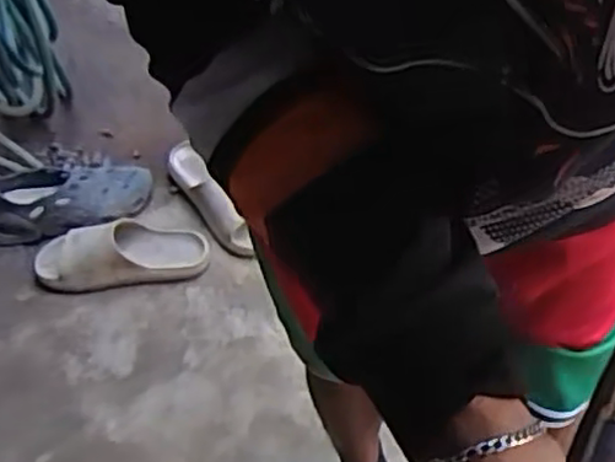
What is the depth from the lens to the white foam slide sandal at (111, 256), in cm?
143.2
